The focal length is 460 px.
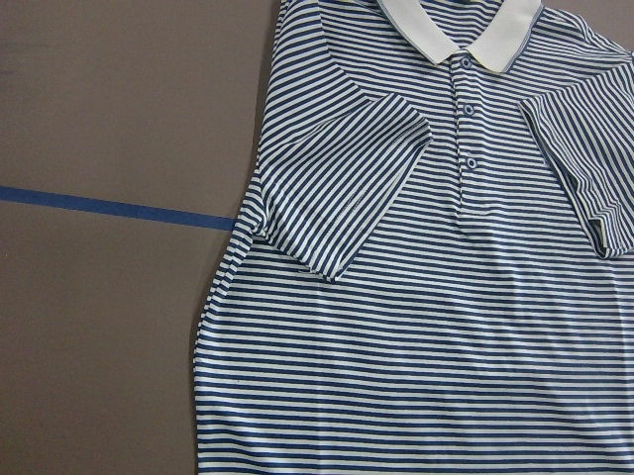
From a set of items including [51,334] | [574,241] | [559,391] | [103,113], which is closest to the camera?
[51,334]

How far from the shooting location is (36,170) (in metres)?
0.329

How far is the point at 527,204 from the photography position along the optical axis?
409mm

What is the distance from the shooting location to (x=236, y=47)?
0.388 m

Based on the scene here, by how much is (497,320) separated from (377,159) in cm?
16.4

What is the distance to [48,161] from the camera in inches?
13.07

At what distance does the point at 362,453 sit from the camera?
0.331 m

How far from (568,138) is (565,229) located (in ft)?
0.312

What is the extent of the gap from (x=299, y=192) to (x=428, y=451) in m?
0.218

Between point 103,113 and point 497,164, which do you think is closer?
point 103,113

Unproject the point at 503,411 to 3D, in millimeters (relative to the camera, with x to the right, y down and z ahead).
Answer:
(146, 134, 361)

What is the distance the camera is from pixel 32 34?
35.1 cm

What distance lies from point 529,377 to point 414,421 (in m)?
0.105

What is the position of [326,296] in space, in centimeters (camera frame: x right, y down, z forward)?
(0.7, 4.3, 35.2)

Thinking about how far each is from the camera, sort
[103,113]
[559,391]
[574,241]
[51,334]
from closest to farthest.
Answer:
[51,334], [103,113], [559,391], [574,241]

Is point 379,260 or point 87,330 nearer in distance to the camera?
point 87,330

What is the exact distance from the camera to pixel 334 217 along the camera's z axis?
363mm

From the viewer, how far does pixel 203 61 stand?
378 millimetres

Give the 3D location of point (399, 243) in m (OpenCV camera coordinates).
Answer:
(0.067, 0.003, 0.373)

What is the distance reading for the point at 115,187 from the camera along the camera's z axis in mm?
338

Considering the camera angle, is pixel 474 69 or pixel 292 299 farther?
pixel 474 69

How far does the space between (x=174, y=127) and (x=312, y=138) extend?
10.8cm

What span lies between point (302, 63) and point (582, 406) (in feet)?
1.202
